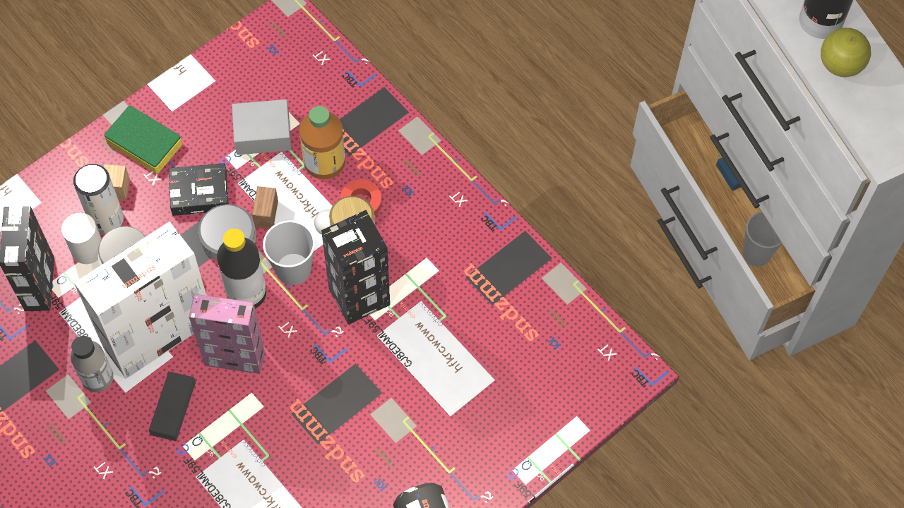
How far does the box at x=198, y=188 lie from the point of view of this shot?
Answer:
The camera is separated from the box at x=198, y=188 by 2.59 m.
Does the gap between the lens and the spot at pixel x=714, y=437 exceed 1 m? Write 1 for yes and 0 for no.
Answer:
1
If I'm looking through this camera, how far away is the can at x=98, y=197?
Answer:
Measured from the camera, the can at x=98, y=197 is 2.48 m away.
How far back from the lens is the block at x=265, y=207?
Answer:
Measured from the camera, the block at x=265, y=207 is 2.56 m away.
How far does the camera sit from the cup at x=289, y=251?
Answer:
From the look of it, the cup at x=289, y=251 is 2.56 m from the camera.
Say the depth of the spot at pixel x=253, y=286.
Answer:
The camera sees the spot at pixel x=253, y=286 at a depth of 2.47 m.
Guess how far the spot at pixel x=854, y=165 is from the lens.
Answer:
In camera coordinates, the spot at pixel x=854, y=165 has a depth of 2.82 m.
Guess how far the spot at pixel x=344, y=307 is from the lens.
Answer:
The distance between the lens and the spot at pixel x=344, y=307 is 2.49 m.
